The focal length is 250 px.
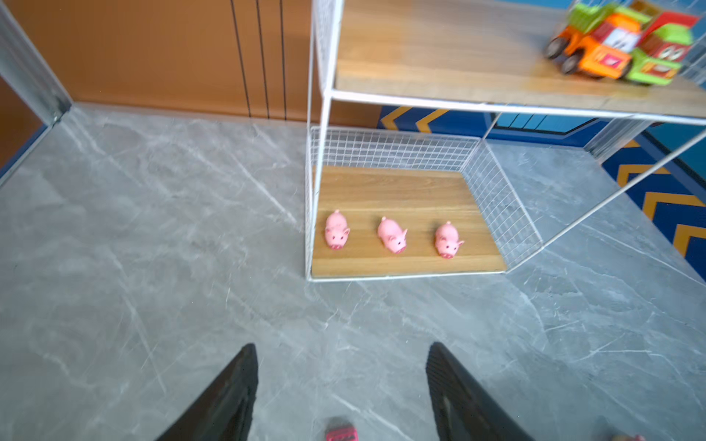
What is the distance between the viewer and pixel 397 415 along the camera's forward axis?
0.262 meters

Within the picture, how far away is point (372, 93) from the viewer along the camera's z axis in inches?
5.58

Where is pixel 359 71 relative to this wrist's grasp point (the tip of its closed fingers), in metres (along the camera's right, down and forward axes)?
(0.010, -0.126, 0.045)

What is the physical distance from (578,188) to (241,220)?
67.5 centimetres

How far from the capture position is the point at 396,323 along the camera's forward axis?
313 mm

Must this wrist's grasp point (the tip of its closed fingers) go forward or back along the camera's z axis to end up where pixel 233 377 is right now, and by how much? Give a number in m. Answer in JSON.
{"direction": "back", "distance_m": 0.020}

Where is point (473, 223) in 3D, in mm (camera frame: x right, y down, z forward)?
(213, 12, 408)

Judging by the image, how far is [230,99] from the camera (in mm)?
492

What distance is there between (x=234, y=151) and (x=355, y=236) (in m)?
0.259

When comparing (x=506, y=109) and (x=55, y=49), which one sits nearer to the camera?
(x=506, y=109)

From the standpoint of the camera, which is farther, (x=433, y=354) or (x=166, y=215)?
(x=166, y=215)

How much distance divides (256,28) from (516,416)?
61.4cm

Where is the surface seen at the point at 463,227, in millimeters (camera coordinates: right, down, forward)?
(193, 17, 399)

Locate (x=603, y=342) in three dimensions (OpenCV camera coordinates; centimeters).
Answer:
(35.7, 16.3, 34.1)

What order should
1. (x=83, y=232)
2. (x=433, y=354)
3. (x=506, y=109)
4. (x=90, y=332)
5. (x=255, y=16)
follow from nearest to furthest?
(x=433, y=354) → (x=506, y=109) → (x=90, y=332) → (x=83, y=232) → (x=255, y=16)

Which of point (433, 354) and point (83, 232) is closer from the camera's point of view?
point (433, 354)

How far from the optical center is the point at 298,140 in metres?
0.477

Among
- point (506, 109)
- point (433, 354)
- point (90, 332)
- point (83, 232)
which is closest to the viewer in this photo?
point (433, 354)

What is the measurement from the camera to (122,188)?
361 mm

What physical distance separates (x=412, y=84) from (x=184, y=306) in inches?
12.46

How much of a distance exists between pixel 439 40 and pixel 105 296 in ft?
1.345

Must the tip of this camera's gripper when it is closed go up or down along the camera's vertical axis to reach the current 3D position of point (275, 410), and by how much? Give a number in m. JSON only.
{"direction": "down", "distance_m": 0.132}

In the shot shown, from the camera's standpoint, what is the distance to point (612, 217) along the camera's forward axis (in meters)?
0.493

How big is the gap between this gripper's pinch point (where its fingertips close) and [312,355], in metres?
0.212

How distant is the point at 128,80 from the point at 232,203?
317mm

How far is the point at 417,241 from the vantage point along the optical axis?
1.217 ft

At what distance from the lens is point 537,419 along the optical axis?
27.9 centimetres
